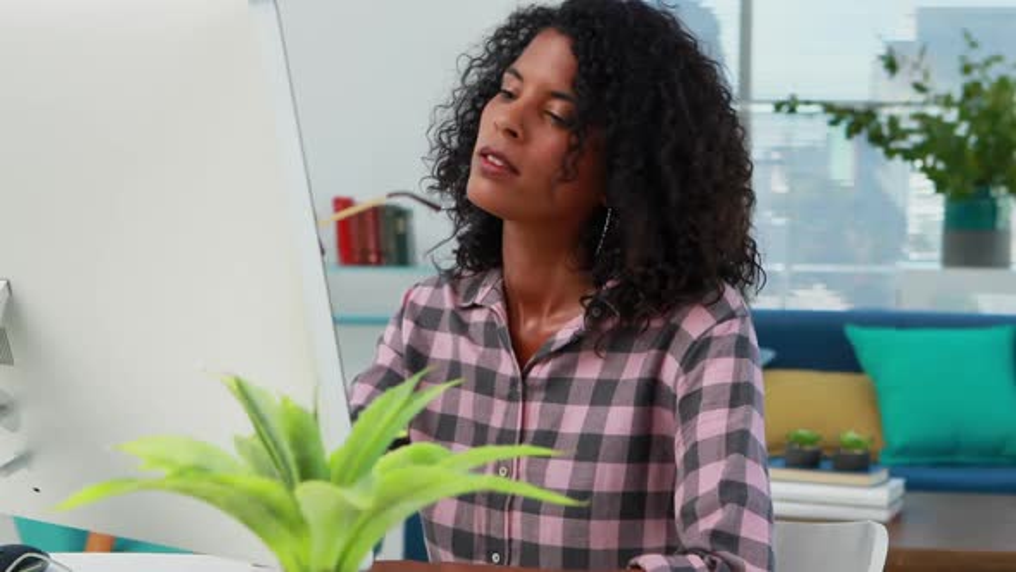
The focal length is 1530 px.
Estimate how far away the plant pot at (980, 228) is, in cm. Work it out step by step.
Opposite edges: (981, 189), (981, 268)
Actual size ≈ 23.2 cm
Size in pixels = 268 - 189 = 79 px
Distance = focal length × actual size / size in pixels = 1530 × 23.2 / 79 = 449.3 cm
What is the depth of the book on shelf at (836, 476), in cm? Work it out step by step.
Opposite edges: (769, 469), (889, 477)
Actual size ≈ 24.4 cm
Size in pixels = √((889 - 769)² + (477 - 469)²) = 120 px
Distance = focal length × actual size / size in pixels = 1530 × 24.4 / 120 = 311.1 cm
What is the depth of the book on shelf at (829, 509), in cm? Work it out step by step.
Opposite edges: (773, 513), (900, 511)
Actual size ≈ 25.2 cm
Size in pixels = √((900 - 773)² + (513 - 511)²) = 127 px
Distance = focal length × actual size / size in pixels = 1530 × 25.2 / 127 = 303.6 cm
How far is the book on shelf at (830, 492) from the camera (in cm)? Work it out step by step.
Opposite edges: (772, 496), (904, 491)
Actual size ≈ 26.4 cm
Size in pixels = √((904 - 772)² + (496 - 491)²) = 132 px
Distance = focal length × actual size / size in pixels = 1530 × 26.4 / 132 = 306.0 cm
